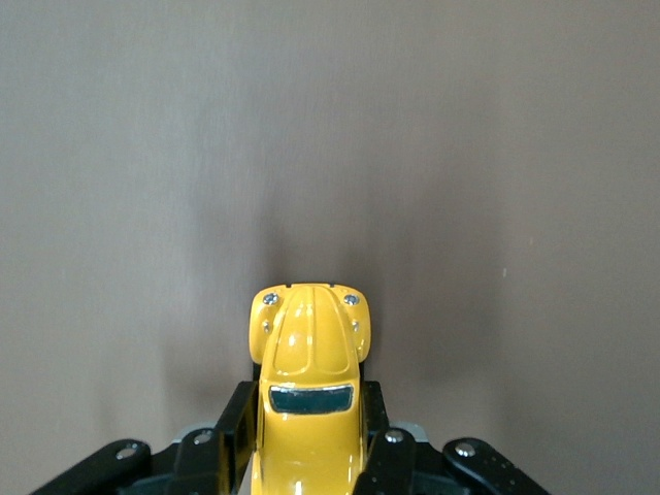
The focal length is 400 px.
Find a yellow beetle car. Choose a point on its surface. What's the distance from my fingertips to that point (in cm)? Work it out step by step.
Where the fingertips would meet: at (308, 403), depth ≈ 16.4 cm
Yellow beetle car: at (310, 329), depth ≈ 13.5 cm
Ahead = object depth − fingertip depth = 13.5 − 16.4 = -2.9 cm
Right of the fingertips ≈ 0.3 cm
Down from the fingertips ≈ -3.6 cm
Total distance = √(ahead² + right² + down²) = √((-2.9)² + 0.3² + (-3.6)²) = 4.6 cm
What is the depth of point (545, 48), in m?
0.174
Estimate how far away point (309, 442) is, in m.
0.126
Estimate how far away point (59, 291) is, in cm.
15.9
